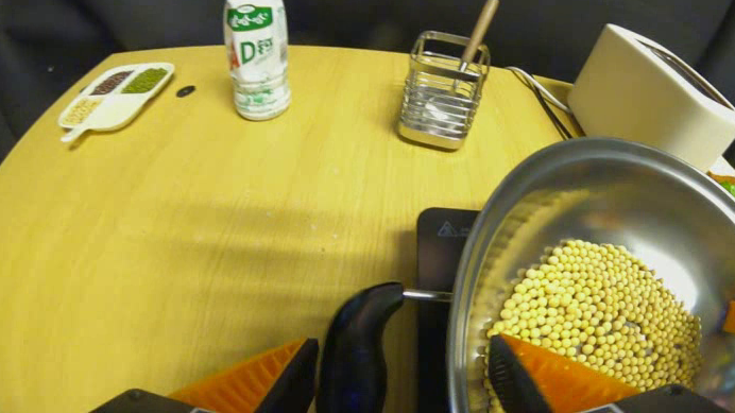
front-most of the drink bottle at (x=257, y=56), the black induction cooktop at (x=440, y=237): black induction cooktop
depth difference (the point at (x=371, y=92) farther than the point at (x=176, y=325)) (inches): 8
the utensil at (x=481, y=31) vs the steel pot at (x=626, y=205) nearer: steel pot
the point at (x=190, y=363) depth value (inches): 8
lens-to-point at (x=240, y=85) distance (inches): 13
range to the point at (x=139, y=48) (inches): 19
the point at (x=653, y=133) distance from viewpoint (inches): 10
